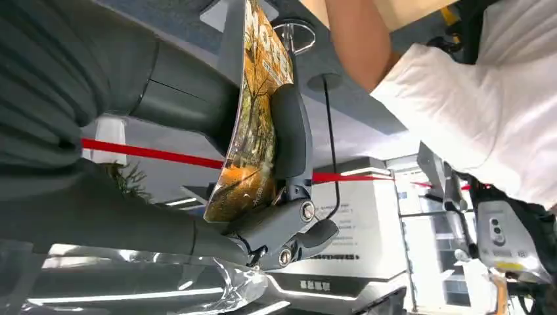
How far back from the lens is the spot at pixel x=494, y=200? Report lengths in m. 1.45
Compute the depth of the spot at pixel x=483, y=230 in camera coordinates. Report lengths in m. 1.49
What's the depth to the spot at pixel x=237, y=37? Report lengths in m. 1.28
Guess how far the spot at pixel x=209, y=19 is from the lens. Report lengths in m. 1.47
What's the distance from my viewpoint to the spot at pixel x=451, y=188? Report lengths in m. 1.72
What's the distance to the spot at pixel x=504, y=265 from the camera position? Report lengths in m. 1.38
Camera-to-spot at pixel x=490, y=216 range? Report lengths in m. 1.46
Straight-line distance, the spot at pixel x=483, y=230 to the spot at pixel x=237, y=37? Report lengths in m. 1.58
